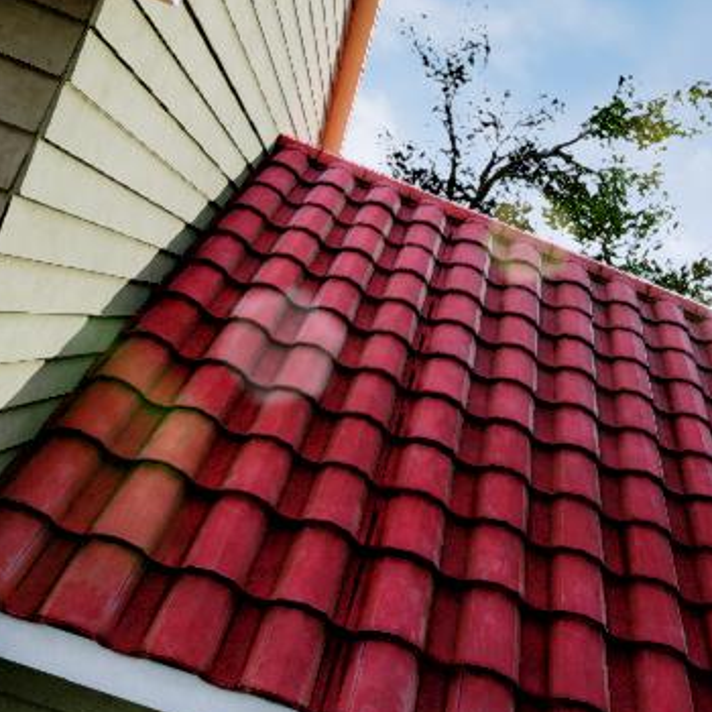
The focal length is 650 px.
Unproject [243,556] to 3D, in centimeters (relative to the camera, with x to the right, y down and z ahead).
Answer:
(-58, 105, 372)

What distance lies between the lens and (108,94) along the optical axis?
3026 mm

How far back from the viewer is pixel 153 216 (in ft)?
13.9

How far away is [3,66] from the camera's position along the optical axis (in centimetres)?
267

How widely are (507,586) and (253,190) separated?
3893 millimetres

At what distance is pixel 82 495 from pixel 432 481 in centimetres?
203

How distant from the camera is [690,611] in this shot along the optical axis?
169 inches

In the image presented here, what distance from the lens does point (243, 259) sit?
5.33m

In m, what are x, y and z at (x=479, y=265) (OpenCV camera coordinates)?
(1.18, -0.88, 6.02)

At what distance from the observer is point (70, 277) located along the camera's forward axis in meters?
3.51

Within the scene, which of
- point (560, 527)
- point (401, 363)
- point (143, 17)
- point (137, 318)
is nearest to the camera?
point (143, 17)

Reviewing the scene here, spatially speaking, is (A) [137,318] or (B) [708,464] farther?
(B) [708,464]

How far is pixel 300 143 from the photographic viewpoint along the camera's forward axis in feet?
21.6

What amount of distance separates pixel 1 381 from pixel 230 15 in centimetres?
248

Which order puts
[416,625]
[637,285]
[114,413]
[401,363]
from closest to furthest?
[416,625] → [114,413] → [401,363] → [637,285]

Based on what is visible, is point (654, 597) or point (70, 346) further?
point (654, 597)

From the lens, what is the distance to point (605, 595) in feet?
13.8

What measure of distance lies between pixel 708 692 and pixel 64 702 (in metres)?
3.68

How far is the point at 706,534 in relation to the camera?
4.63m

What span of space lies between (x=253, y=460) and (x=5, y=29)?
8.35 feet

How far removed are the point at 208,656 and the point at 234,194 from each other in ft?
12.5

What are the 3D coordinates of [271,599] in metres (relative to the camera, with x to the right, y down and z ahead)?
(-0.42, 1.25, 3.66)
